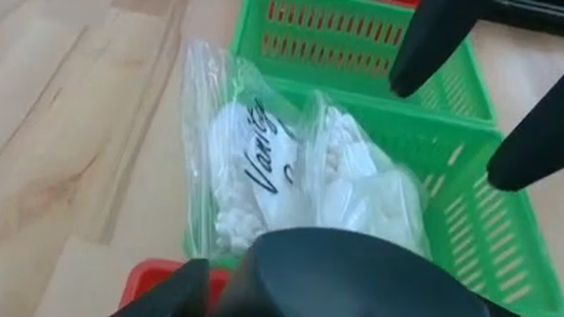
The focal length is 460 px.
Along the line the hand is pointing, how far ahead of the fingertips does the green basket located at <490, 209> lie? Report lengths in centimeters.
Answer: 12.2 centimeters
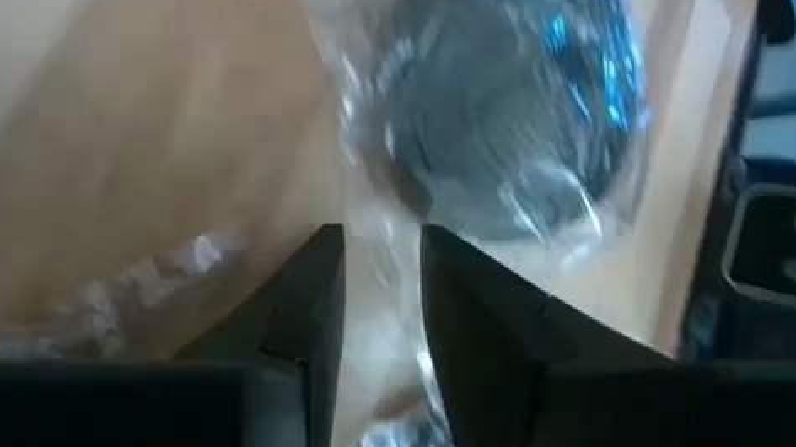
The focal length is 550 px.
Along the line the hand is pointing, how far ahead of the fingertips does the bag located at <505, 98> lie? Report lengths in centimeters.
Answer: 3.3 centimeters
